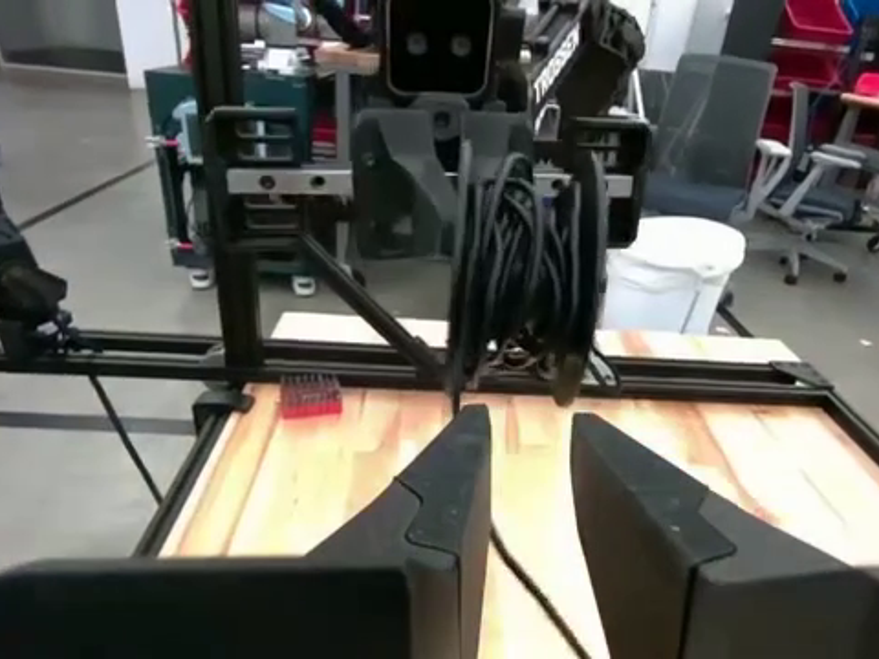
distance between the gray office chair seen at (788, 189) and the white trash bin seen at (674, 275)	81.6 inches
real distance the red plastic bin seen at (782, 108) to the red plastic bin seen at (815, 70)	29.3 inches
